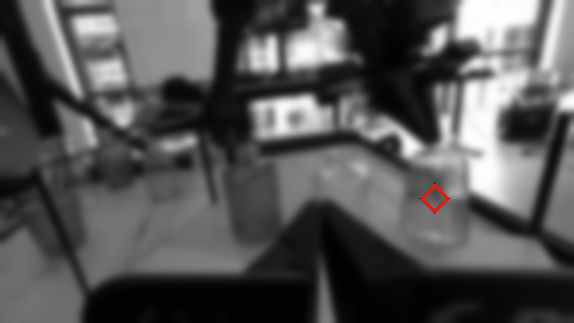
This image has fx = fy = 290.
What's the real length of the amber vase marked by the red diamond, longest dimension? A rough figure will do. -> 104 mm.
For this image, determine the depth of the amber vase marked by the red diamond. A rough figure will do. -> 287 mm.
